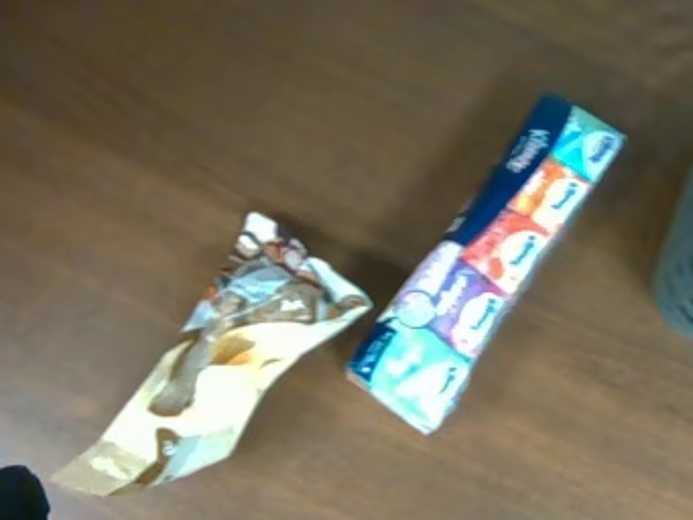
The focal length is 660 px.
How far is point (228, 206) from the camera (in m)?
0.51
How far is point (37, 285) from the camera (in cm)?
47.7
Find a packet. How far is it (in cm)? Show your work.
Location: (277, 305)
Edge pixels: (140, 489), (310, 259)
Apparent span = sqrt((310 - 140)**2 + (489 - 259)**2) = 286 px
Real span ~ 18.0 cm
Depth = focal length * real span / apparent span = 660 * 18.0 / 286 = 41.5 cm
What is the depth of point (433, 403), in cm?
42.7
